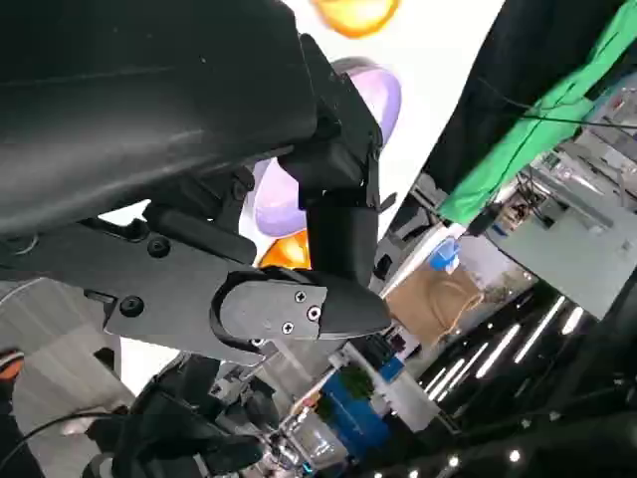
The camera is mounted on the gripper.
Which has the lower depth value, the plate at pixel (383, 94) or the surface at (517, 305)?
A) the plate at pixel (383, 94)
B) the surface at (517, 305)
A)
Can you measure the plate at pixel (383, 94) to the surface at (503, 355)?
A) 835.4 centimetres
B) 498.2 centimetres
B)
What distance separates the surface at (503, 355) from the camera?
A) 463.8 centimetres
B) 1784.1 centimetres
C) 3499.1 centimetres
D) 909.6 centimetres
A)
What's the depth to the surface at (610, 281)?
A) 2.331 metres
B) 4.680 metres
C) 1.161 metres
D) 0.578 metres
C)
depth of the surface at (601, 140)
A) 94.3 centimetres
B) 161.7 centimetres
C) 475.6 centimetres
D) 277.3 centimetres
C)
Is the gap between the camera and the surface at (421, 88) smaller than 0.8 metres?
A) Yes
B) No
A)
